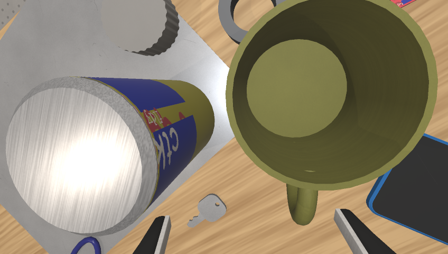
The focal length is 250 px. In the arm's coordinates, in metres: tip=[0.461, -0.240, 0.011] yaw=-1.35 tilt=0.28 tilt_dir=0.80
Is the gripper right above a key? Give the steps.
Key: at (208, 210)
Where the gripper would land: (257, 153)
Offset right in the picture ≈ -0.045 m
Offset up in the picture ≈ -0.053 m
Picture right, in the arm's axes = (cos(yaw), sin(yaw)) = (cos(-1.35), sin(-1.35)) = (0.219, -0.976)
Picture up, in the arm's axes = (-sin(yaw), cos(yaw)) = (0.976, 0.219)
Move = offset right × picture right + offset up × picture up = -0.045 × (0.219, -0.976) + (-0.053) × (0.976, 0.219) = (-0.062, 0.032) m
New position = tip + move = (0.461, -0.240) + (-0.062, 0.032) = (0.399, -0.208) m
Length of the move = √((-0.062)² + 0.032²) = 0.070 m
Lined up (within 0.02 m)? 0.070 ≥ 0.02, so no
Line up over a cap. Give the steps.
Cap: at (140, 25)
Where the gripper would land: (257, 153)
Offset right in the picture ≈ -0.080 m
Offset up in the picture ≈ 0.104 m
Picture right, in the arm's axes = (cos(yaw), sin(yaw)) = (cos(-1.35), sin(-1.35)) = (0.219, -0.976)
Picture up, in the arm's axes = (-sin(yaw), cos(yaw)) = (0.976, 0.219)
Move = offset right × picture right + offset up × picture up = -0.080 × (0.219, -0.976) + 0.104 × (0.976, 0.219) = (0.084, 0.101) m
New position = tip + move = (0.461, -0.240) + (0.084, 0.101) = (0.545, -0.139) m
Length of the move = √(0.084² + 0.101²) = 0.131 m
Lined up before the move (within 0.02 m)? 0.131 ≥ 0.02, so no
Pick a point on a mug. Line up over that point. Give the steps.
Mug: at (330, 94)
Where the gripper would land: (257, 153)
Offset right in the picture ≈ 0.056 m
Offset up in the picture ≈ 0.048 m
Picture right, in the arm's axes = (cos(yaw), sin(yaw)) = (cos(-1.35), sin(-1.35)) = (0.219, -0.976)
Picture up, in the arm's axes = (-sin(yaw), cos(yaw)) = (0.976, 0.219)
Move = offset right × picture right + offset up × picture up = 0.056 × (0.219, -0.976) + 0.048 × (0.976, 0.219) = (0.059, -0.044) m
New position = tip + move = (0.461, -0.240) + (0.059, -0.044) = (0.520, -0.284) m
Length of the move = √(0.059² + (-0.044)²) = 0.074 m
Lined up before the move (within 0.02 m)? 0.074 ≥ 0.02, so no
